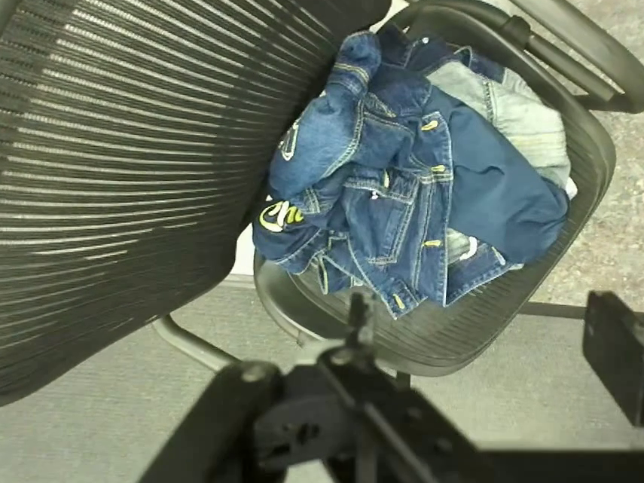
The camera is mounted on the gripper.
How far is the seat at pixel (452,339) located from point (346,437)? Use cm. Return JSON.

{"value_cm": 82.5}

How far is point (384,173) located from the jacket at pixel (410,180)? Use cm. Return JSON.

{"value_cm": 3.6}

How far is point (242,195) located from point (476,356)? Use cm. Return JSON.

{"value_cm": 48.3}

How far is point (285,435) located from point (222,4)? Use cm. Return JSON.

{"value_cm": 40.2}

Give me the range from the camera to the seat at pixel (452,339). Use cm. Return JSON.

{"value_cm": 89.4}

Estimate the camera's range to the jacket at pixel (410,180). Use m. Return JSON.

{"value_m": 0.702}

